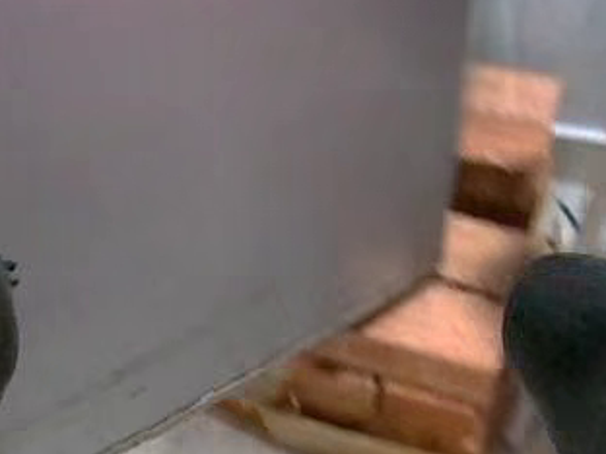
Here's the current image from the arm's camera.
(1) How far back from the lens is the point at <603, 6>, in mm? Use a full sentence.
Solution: The point at <603, 6> lies at roughly 982 mm from the camera.
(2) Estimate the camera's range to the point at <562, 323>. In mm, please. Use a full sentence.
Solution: In camera coordinates, the point at <562, 323> has a depth of 91 mm.
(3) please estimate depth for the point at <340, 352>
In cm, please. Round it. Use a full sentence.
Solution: The camera sees the point at <340, 352> at a depth of 81 cm.
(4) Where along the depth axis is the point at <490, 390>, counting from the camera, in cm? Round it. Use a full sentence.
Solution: From where the picture was taken, the point at <490, 390> is about 77 cm away.
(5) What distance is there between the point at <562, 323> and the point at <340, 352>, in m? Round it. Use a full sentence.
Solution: In the real scene, the point at <562, 323> and the point at <340, 352> are separated by 0.73 m, point to point.
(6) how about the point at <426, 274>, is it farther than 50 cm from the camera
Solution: Yes
